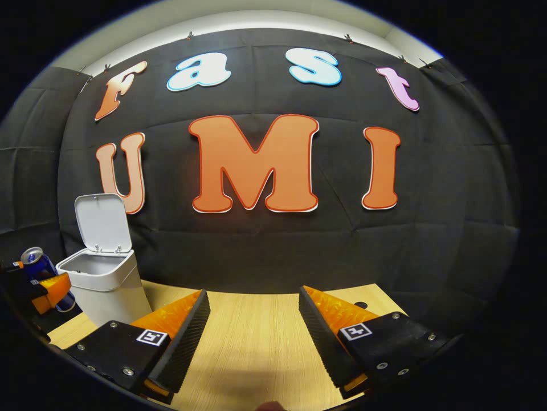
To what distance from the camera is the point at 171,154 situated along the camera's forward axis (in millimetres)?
500

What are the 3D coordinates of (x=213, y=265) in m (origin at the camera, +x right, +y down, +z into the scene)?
(-0.211, 0.244, 0.601)

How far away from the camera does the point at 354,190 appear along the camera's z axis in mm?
548

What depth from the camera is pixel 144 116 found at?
1.511 feet

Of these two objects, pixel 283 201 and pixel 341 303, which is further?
pixel 283 201

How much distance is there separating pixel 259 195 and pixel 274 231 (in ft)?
0.45

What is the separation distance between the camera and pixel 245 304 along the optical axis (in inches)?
22.83

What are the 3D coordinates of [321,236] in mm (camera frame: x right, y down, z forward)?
(158, 111, 582)

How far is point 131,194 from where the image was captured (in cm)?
50.7

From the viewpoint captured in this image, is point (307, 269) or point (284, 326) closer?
point (284, 326)

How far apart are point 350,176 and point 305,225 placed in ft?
0.74

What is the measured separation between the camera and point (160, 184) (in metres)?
0.52

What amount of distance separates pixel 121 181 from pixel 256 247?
0.57 meters

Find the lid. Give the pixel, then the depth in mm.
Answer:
[102,222], 384 mm

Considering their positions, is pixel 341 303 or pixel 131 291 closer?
pixel 341 303

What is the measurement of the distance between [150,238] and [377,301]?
923 millimetres

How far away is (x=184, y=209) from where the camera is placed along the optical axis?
545 millimetres

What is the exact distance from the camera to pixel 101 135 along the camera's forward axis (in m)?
0.44
